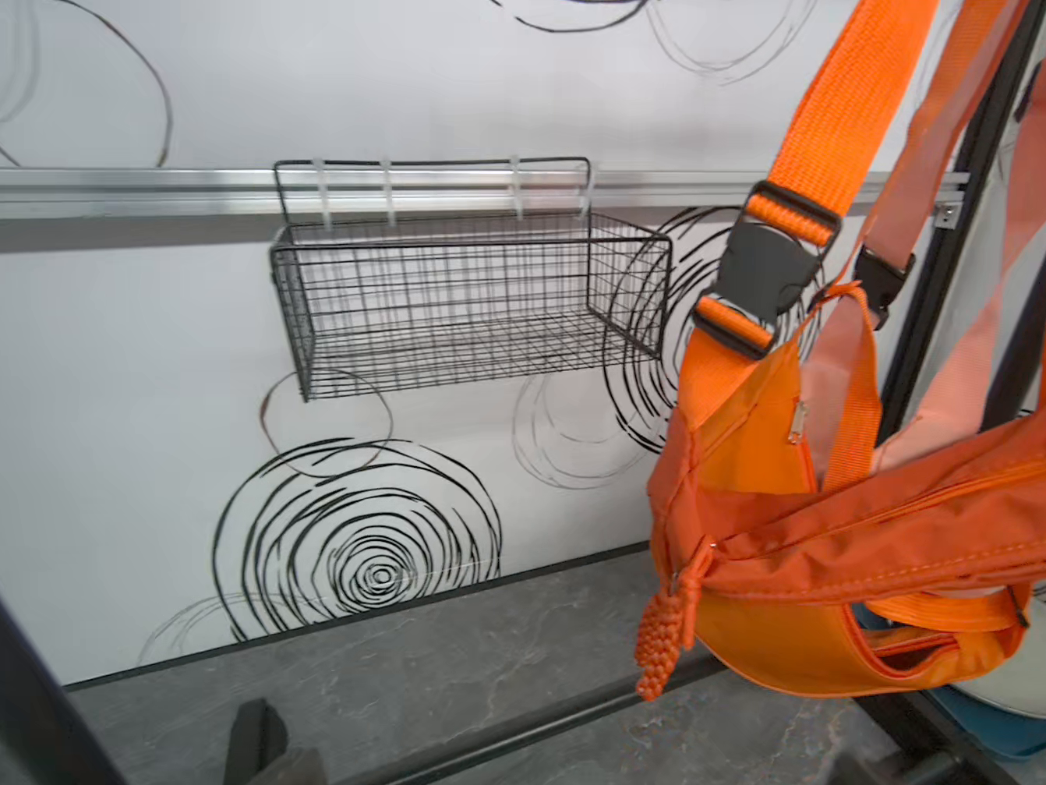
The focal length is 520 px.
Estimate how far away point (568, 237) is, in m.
0.514
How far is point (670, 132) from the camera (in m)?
0.522
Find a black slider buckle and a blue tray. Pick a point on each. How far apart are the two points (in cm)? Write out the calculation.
Black slider buckle: at (768, 268), depth ≈ 22.7 cm
Blue tray: at (1012, 736), depth ≈ 47.8 cm
Offset across the image ≈ 44.5 cm
Depth offset = 47.8 − 22.7 = 25.1 cm
Straight-line distance = √(offset across the image² + depth offset²) = √(44.5² + 25.1²) = 51.1 cm
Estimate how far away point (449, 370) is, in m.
0.552
